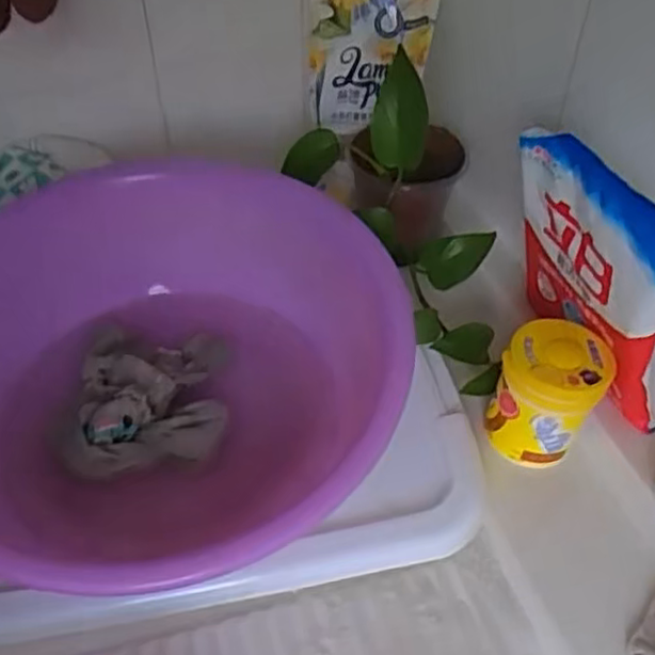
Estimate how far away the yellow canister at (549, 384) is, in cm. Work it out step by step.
Edge pixels: (584, 326), (499, 455)
True size ≈ 11.7 cm
Size in the image = √((584 − 499)² + (455 − 326)²) = 154 px
Focal length ≈ 730 px
Distance = focal length × true size / size in the image = 730 × 11.7 / 154 = 55.5 cm
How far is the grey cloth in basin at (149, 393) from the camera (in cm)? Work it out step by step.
Edge pixels: (65, 424), (229, 423)
True size ≈ 12.6 cm
Size in the image = √((229 − 65)² + (424 − 423)²) = 164 px
Distance = focal length × true size / size in the image = 730 × 12.6 / 164 = 56.1 cm
